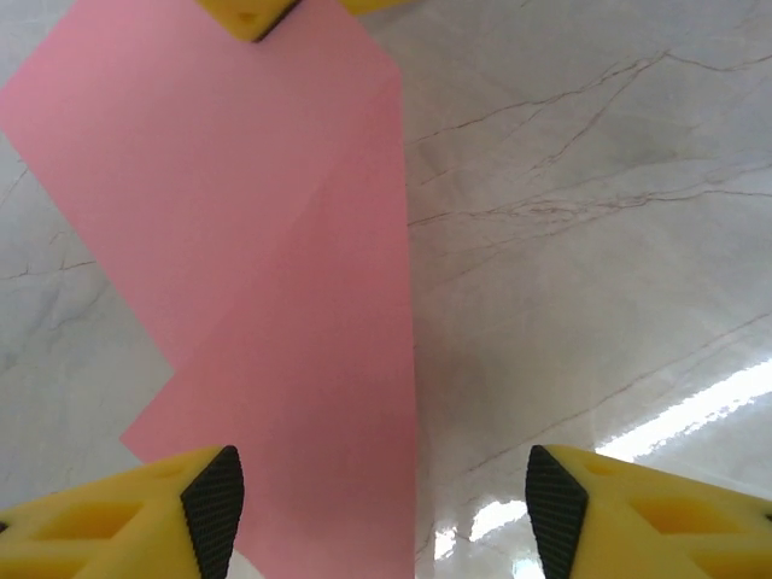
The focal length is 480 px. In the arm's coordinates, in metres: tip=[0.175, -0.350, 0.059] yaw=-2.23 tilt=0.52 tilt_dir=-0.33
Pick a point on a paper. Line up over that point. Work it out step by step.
Paper: at (226, 171)
Spot straight below the gripper: (409, 419)
Gap right in the picture ≈ -0.055 m
Gap up in the picture ≈ 0.074 m
Picture right, in the arm's axes = (cos(yaw), sin(yaw)) = (cos(-2.23), sin(-2.23)) = (-0.612, -0.790)
Picture up, in the arm's axes = (-sin(yaw), cos(yaw)) = (0.790, -0.612)
Move = gap right × picture right + gap up × picture up = -0.055 × (-0.612, -0.790) + 0.074 × (0.790, -0.612) = (0.092, -0.002) m
New position = tip + move = (0.175, -0.350) + (0.092, -0.002) = (0.267, -0.352) m
Length of the move = √(0.092² + (-0.002)²) = 0.092 m
Already lined up (within 0.02 m)? 0.092 ≥ 0.02, so no
